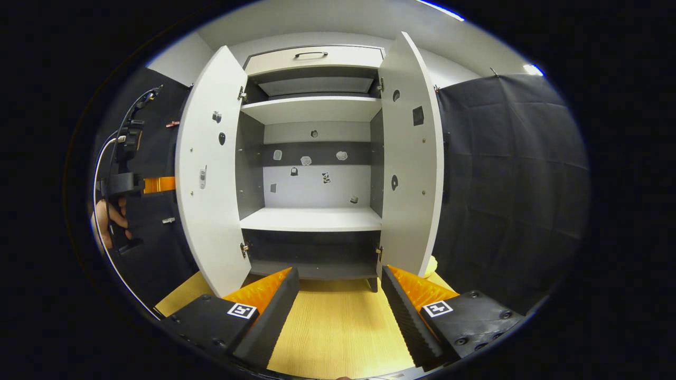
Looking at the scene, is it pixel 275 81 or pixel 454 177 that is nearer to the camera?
pixel 275 81

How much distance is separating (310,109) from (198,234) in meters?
0.577

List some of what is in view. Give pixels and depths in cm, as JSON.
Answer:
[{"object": "shoe cabinet", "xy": [314, 174], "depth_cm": 75.9}]

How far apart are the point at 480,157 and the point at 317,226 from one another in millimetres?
1063

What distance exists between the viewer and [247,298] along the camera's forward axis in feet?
0.269

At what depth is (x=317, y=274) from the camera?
0.546 metres

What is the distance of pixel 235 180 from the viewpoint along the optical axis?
0.466 meters

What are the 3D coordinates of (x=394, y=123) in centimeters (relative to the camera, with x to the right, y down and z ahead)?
(13.9, -20.2, 37.5)

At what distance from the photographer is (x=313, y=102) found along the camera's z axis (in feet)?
1.611

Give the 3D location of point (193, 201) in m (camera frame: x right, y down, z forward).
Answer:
(-0.319, 0.018, 0.269)

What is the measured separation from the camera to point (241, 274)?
1.470ft

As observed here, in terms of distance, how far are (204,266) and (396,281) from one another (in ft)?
1.364

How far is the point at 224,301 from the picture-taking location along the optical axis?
0.065 metres

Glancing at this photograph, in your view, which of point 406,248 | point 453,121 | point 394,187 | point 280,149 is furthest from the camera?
point 453,121

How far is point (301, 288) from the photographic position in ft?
1.895

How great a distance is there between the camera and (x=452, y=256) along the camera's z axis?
962mm

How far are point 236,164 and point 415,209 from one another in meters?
0.543

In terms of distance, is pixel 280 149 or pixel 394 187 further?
pixel 280 149
